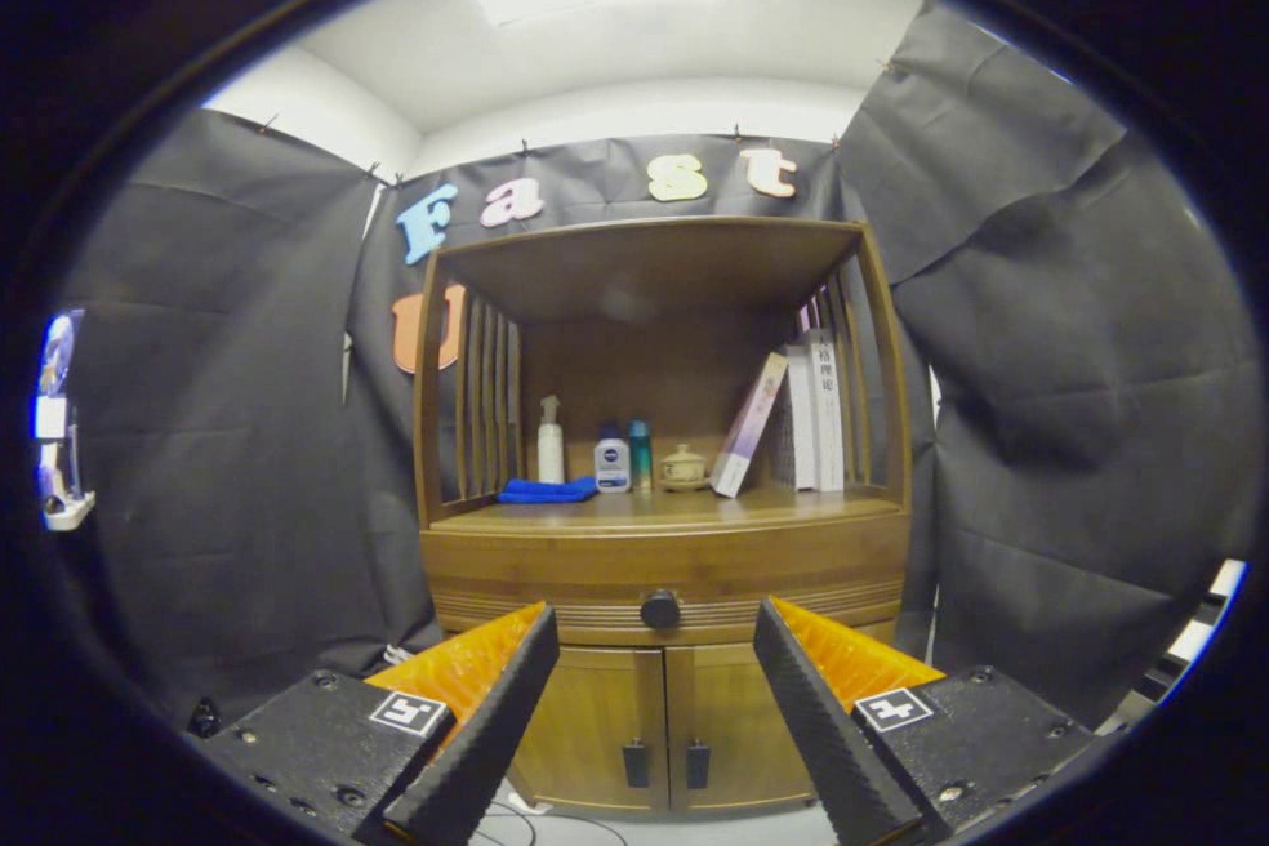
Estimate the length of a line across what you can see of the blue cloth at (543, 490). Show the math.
True size: about 15.3 cm
Endpoints: (500, 492), (596, 489)
Apparent size = sqrt((596 - 500)^2 + (492 - 489)^2) = 96 px
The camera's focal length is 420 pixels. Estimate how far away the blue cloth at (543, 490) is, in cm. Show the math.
Distance = focal length * true size / apparent size = 420 * 15.3 / 96 = 66.9 cm
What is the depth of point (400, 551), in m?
1.091
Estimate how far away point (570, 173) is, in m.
1.260
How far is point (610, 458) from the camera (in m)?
0.722
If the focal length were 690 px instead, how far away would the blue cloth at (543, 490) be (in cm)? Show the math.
Distance = focal length * true size / apparent size = 690 * 15.3 / 96 = 110.0 cm
